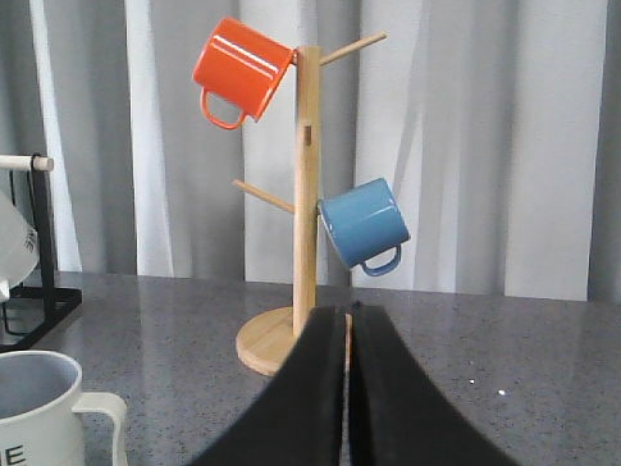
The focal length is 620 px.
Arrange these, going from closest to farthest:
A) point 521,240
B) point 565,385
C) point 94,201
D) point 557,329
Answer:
point 565,385, point 557,329, point 521,240, point 94,201

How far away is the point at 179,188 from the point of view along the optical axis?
2.499ft

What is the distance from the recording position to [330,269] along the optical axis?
76.9 centimetres

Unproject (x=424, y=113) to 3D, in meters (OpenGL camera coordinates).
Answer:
(0.125, 0.131, -0.675)

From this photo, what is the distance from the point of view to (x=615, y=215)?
2.306 feet

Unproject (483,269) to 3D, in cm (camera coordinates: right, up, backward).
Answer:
(21.0, -4.5, -75.4)

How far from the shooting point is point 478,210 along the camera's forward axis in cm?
72.7

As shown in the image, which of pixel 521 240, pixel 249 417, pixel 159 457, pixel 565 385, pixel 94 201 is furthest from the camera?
pixel 94 201

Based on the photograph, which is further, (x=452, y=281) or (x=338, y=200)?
(x=452, y=281)

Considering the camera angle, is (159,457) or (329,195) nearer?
(159,457)

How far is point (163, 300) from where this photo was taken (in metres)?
0.73

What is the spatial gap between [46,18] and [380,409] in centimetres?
73.7

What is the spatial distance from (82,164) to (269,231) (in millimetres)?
238

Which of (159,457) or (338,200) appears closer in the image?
(159,457)

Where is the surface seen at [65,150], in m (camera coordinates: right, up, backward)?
(-0.286, 0.098, -0.759)

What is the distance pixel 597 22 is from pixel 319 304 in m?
0.42

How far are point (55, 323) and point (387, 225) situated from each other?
363mm

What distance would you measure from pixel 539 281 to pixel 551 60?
25.5 centimetres

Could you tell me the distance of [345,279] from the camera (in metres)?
0.77

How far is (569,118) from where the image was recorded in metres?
0.66

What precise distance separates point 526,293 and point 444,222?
5.17 inches

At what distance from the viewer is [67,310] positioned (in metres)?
0.70

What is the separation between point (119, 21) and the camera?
0.73 m
